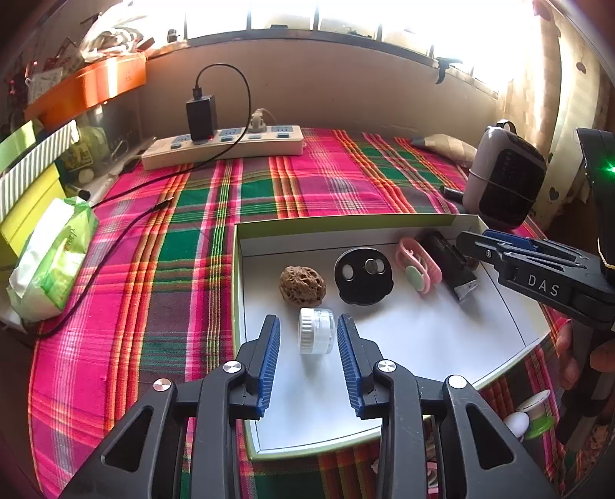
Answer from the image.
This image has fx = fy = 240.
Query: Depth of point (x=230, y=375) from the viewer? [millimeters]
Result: 72 mm
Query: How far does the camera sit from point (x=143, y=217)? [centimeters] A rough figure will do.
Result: 22 cm
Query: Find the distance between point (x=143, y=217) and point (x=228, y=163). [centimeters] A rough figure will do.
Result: 14 cm
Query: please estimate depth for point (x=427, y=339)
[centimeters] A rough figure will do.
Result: 15 cm
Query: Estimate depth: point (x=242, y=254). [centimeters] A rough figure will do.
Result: 19 cm
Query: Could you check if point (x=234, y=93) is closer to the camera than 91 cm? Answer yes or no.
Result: yes
